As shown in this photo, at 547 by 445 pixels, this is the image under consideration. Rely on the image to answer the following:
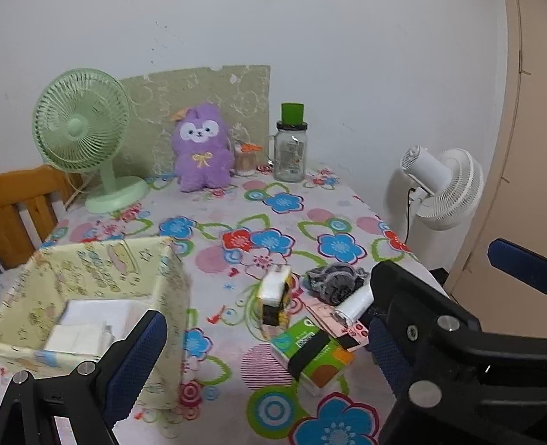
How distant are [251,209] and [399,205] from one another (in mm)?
695

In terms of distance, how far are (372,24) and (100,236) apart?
890mm

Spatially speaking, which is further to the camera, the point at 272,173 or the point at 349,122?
the point at 349,122

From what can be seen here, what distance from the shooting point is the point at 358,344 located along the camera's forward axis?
246mm

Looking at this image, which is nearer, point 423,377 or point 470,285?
point 423,377

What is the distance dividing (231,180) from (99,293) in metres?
0.418

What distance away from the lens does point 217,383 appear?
0.730 feet

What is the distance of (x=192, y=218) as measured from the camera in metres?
0.484

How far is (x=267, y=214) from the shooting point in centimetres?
50.2

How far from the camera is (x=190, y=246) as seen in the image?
411 mm

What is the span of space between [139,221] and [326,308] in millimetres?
389

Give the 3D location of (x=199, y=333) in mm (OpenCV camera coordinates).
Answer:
(-84, 125, 274)

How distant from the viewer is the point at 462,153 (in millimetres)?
662

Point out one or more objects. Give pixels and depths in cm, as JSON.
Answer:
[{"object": "fabric box", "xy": [91, 305], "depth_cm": 27.8}, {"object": "wall", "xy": [306, 16], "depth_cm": 54.9}]

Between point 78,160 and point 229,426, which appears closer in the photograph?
point 229,426

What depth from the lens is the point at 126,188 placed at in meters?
0.566

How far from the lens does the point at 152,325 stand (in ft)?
0.308

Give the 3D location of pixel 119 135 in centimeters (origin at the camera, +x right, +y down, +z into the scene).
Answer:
(-29.9, -17.5, 43.6)
